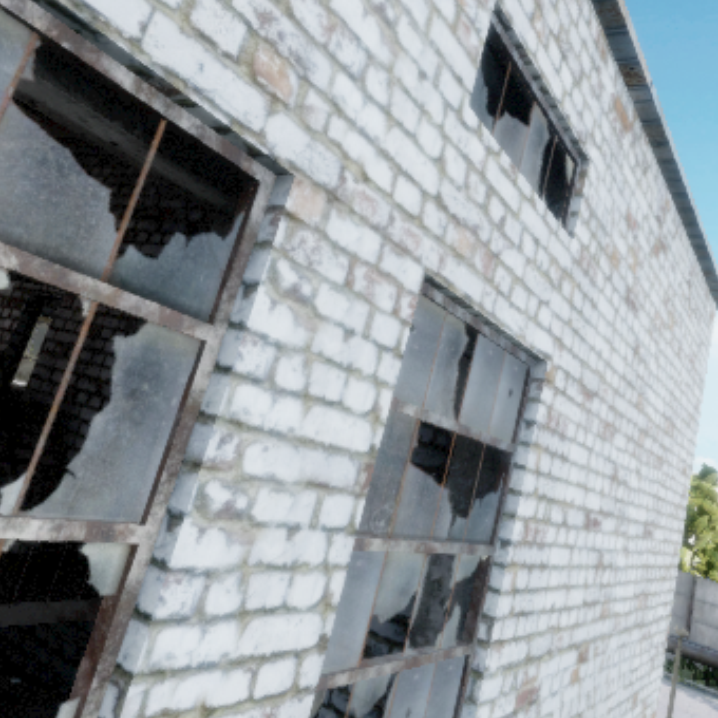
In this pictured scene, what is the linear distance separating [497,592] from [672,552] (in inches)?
372

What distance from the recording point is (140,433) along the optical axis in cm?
1221

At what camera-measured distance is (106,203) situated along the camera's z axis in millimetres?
14814

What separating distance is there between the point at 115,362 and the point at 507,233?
361 inches

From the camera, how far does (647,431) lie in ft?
38.2

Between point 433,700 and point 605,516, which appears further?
point 605,516

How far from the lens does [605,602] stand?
10.6 meters

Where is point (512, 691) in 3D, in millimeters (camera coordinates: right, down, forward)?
(1739, 3637, 7830)

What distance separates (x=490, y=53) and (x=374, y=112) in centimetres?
547

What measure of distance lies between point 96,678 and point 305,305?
7.10 ft

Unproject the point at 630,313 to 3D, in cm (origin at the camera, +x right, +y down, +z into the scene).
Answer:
(416, -72, 996)

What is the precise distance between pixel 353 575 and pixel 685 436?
29.9ft

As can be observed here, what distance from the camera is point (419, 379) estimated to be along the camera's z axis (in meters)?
9.32

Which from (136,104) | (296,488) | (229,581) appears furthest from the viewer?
(296,488)

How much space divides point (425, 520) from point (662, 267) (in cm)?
623

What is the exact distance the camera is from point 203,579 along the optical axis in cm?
387

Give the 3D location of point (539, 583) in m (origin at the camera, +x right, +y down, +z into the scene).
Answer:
(2.16, 2.60, 8.13)

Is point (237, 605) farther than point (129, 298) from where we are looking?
Yes

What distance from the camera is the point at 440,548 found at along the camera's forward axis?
249 inches

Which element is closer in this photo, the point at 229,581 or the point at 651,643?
the point at 229,581

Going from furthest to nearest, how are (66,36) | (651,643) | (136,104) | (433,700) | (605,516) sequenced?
(651,643) → (605,516) → (433,700) → (136,104) → (66,36)

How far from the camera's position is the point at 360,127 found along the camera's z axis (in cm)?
431

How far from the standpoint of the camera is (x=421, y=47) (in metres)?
4.71
